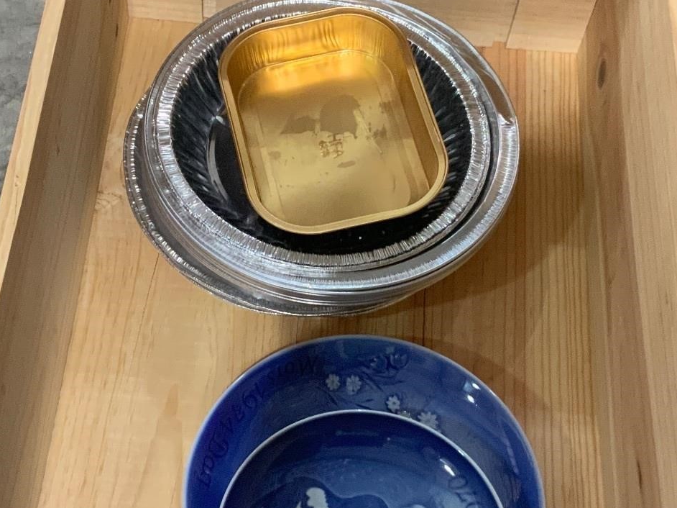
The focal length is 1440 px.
Straight-line distance, the silver foil pie pan @ (305, 266) to the gold rectangular foil tray @ (330, 120): 11.3 cm.
As the crow flies, the surface at (315, 114) to the blue ceramic bowl @ (366, 390) is 15.7 cm.
From the viewpoint of this photo, the silver foil pie pan @ (305, 266) is 71.3 cm away.
The surface at (348, 493) has a depth from the camera of 72.6 cm.
The depth of the gold rectangular foil tray is 79.1 cm.
The nearer to the camera, of the surface at (549, 19) and the surface at (392, 388), is the surface at (392, 388).
From the surface at (549, 19) to the surface at (348, 493) it is 32.4 cm.
The blue ceramic bowl @ (366, 390) lies at roughly 75.0 cm from the camera.
